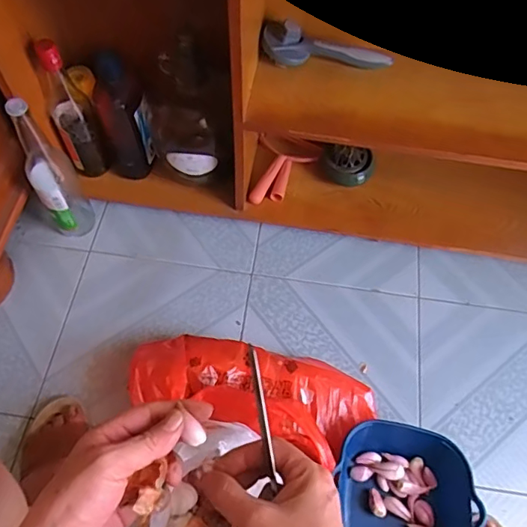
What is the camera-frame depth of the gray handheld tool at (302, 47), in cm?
73.9
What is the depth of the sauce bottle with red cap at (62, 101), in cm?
82.0
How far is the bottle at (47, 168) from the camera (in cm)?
80.4
